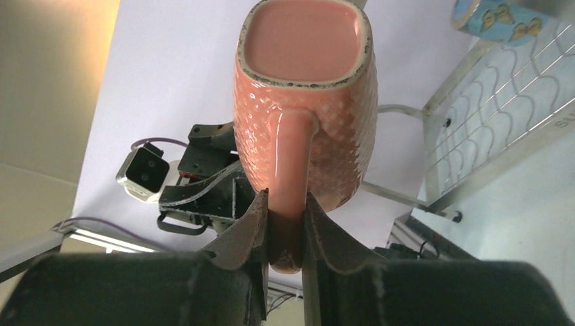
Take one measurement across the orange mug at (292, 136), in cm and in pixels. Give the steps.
Actual size ≈ 6.2 cm
Edges: (235, 136), (374, 136)
Size in pixels = 374 − 235 = 139 px
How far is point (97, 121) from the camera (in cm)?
82.5
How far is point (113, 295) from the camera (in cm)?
3.1
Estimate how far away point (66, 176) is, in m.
1.013
